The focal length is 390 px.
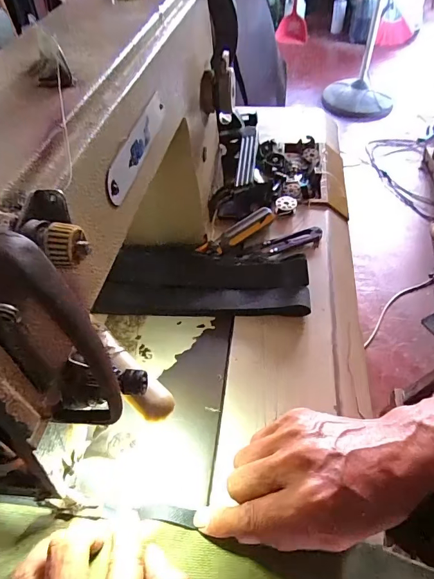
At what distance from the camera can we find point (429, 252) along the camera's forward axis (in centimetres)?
151.5

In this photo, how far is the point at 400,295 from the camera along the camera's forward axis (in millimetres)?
1384

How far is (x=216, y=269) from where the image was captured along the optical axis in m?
0.399

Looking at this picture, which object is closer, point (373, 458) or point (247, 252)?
point (373, 458)

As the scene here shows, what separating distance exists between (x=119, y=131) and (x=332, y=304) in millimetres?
252

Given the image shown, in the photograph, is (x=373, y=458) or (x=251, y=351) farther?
(x=251, y=351)

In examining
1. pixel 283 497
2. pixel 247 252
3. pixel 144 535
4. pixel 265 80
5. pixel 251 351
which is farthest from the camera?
pixel 265 80

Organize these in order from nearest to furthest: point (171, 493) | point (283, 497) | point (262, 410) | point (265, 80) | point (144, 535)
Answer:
point (283, 497)
point (144, 535)
point (171, 493)
point (262, 410)
point (265, 80)

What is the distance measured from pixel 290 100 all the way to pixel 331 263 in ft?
8.223

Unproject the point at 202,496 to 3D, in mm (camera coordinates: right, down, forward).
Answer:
(-10, 143, 263)

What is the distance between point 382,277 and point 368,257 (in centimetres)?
11.9

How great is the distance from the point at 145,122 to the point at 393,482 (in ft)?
0.832

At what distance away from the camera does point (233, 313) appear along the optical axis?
371mm

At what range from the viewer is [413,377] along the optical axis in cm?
111.2

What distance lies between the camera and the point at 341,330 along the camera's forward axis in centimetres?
36.3

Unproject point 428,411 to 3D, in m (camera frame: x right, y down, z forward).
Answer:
(0.143, 0.083, 0.250)

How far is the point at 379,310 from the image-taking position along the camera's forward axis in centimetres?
133.8

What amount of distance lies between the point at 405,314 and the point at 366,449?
4.076ft

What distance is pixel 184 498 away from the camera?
26.3 cm

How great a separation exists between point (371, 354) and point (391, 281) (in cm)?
37.0

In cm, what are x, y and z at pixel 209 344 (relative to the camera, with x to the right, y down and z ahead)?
(-0.5, 5.1, 35.7)

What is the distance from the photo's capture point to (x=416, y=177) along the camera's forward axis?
192.2 cm

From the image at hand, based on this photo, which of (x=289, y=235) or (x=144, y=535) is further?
(x=289, y=235)
